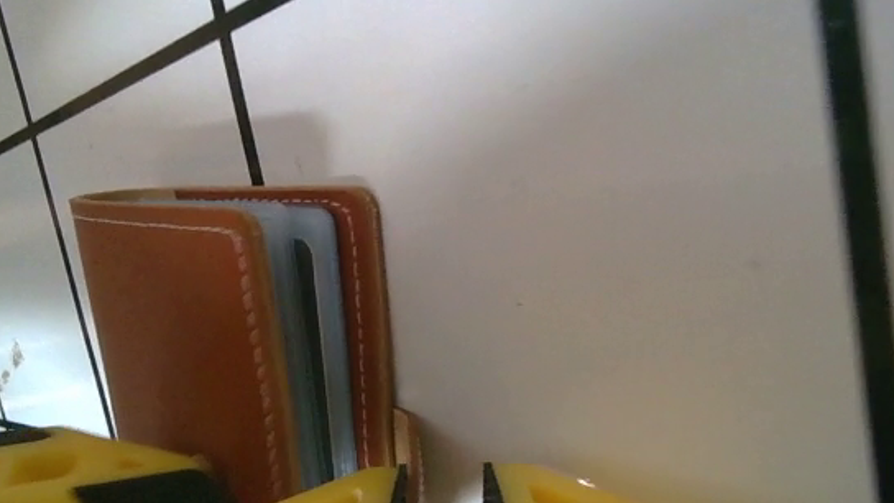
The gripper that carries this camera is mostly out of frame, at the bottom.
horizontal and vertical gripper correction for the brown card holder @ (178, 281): 46 mm to the left, 19 mm up.
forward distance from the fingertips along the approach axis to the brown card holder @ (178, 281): 30 mm.
